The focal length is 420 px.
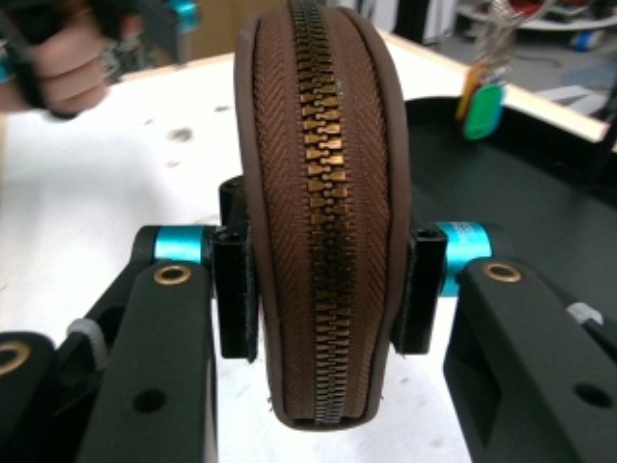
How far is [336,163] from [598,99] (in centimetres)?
192.3

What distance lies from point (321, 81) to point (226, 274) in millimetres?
41

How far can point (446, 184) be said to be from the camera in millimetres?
342

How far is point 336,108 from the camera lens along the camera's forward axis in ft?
0.251

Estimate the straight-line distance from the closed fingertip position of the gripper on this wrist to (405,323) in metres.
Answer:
0.030

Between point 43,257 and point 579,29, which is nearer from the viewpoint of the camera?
point 43,257

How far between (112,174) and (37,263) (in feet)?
0.366

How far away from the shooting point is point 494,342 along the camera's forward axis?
0.213 feet

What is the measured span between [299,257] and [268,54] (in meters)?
0.040

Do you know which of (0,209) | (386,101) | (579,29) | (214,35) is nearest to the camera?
(386,101)

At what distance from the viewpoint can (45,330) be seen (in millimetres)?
233

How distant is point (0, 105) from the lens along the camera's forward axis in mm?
238

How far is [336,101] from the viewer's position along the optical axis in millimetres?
77

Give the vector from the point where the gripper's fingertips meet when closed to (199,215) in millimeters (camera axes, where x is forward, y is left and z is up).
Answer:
(203, 84, 21)

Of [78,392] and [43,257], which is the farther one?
[43,257]

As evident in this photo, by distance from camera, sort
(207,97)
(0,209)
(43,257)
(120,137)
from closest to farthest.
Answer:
(43,257) → (0,209) → (120,137) → (207,97)

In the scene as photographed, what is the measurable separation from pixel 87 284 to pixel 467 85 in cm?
34.0

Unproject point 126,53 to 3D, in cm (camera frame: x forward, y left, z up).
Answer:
(192.3, 86.6, 84.8)

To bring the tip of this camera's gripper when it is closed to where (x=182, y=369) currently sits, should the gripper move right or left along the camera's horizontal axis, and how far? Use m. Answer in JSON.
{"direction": "left", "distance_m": 0.017}

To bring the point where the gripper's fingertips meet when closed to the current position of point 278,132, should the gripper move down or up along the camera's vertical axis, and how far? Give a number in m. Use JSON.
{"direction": "up", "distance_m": 0.027}

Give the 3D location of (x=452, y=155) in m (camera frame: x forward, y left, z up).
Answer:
(0.375, -0.125, 0.067)

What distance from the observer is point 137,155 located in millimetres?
384

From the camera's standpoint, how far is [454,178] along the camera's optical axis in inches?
13.72

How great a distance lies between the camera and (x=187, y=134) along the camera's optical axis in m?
0.415

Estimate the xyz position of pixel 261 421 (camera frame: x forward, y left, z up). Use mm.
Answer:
(196, 23, -90)

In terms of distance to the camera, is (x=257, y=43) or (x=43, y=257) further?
(x=43, y=257)

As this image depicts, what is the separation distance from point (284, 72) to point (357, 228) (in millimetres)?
32
